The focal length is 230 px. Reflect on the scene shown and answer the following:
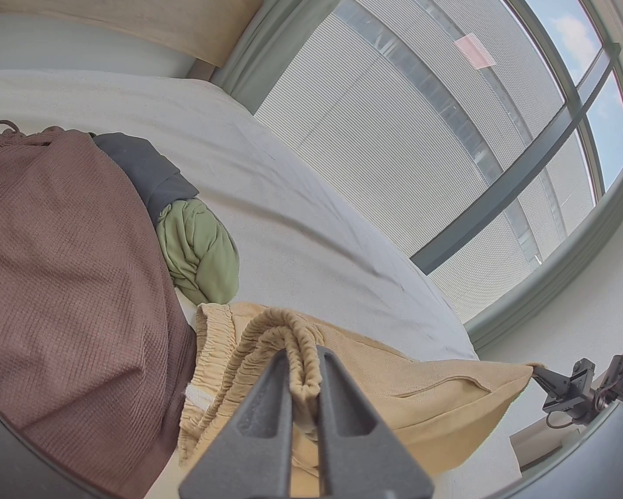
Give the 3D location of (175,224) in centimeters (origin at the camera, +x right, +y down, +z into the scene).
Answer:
(-14.2, -2.4, 21.2)

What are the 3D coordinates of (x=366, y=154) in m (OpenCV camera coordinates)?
(0.298, -0.505, 1.136)

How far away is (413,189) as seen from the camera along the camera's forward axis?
4.041 feet

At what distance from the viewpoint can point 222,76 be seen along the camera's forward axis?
0.833 metres

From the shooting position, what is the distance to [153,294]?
16.2 centimetres

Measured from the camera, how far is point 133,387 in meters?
0.109

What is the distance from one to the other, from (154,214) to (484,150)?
1587 mm

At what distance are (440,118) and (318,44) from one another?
74.8 centimetres

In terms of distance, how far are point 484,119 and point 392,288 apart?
3.721 feet

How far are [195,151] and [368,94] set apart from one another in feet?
3.227

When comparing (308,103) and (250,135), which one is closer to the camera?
(250,135)

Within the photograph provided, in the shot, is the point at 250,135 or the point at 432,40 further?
the point at 432,40

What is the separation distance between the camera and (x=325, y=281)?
0.431 metres

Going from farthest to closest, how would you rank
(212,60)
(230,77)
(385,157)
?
(385,157) > (230,77) > (212,60)

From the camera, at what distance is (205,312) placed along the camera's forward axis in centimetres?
19.1

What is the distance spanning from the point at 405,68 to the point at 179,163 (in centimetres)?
119.7

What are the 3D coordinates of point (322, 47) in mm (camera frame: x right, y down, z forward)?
(64, -990, 863)

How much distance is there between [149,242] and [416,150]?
1.298m

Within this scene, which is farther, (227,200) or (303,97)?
(303,97)

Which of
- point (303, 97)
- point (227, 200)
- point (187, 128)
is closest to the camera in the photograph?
point (227, 200)

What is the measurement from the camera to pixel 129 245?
16.0 centimetres

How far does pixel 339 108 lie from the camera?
3.345 ft

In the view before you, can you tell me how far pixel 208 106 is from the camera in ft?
2.003
